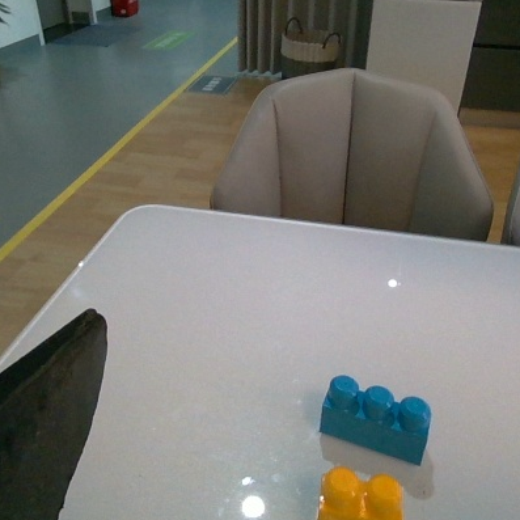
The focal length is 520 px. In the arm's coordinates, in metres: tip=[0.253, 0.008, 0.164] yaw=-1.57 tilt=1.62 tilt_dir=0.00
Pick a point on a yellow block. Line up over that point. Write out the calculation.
Yellow block: at (363, 499)
Where the gripper would land: below the picture
Error right in the picture ≈ 0.067 m
Error up in the picture ≈ 0.165 m
Picture right, in the arm's axes = (cos(yaw), sin(yaw)) = (cos(-1.57), sin(-1.57)) = (0.001, -1.000)
Picture up, in the arm's axes = (-sin(yaw), cos(yaw)) = (1.000, 0.001)
Move = error right · picture right + error up · picture up = 0.067 · (0.001, -1.000) + 0.165 · (1.000, 0.001) = (0.165, -0.067) m
Goal = tip + move = (0.253, 0.008) + (0.165, -0.067) = (0.418, -0.059) m
Distance to move = √(0.165² + (-0.067)²) = 0.178 m
Already lined up (within 0.02 m)? 0.178 ≥ 0.02, so no
